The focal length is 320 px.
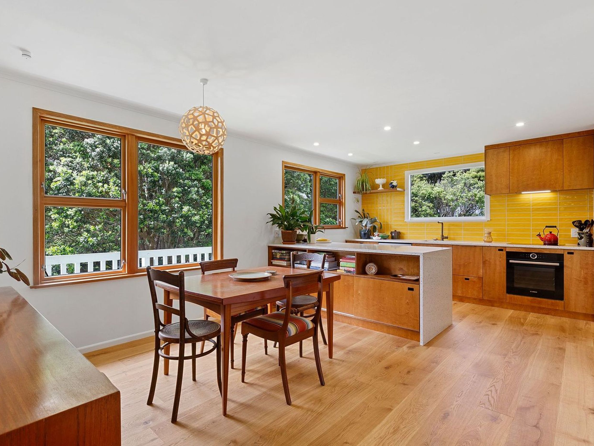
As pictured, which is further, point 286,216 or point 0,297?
point 286,216

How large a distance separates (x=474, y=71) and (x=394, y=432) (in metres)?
2.60

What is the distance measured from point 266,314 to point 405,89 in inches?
89.8

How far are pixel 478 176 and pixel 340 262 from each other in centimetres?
305

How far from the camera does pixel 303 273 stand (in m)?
2.39

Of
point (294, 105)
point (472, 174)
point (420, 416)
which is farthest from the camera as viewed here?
point (472, 174)

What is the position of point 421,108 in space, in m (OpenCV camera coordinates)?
(1.26, -1.17, 3.39)

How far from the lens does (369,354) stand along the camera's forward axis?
3.00 meters

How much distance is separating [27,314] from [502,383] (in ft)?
9.92

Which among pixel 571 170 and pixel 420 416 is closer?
pixel 420 416

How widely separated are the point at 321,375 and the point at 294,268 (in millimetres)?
1582

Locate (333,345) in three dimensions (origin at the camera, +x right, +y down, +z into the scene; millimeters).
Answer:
(347, 1195, 3198)

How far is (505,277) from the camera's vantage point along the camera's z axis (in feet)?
15.3

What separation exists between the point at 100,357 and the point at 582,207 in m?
6.02

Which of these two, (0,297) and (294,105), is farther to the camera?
(294,105)

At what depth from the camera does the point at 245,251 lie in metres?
4.32

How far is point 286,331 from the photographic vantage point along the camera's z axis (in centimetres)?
216

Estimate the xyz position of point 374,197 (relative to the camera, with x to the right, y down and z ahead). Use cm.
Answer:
(154, -50, 661)

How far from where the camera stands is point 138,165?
3.33 m

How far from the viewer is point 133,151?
3.23 m

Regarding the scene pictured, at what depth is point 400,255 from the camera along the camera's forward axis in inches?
142

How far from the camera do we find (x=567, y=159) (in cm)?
439

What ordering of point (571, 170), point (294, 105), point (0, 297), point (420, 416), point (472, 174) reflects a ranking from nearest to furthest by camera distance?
point (0, 297), point (420, 416), point (294, 105), point (571, 170), point (472, 174)
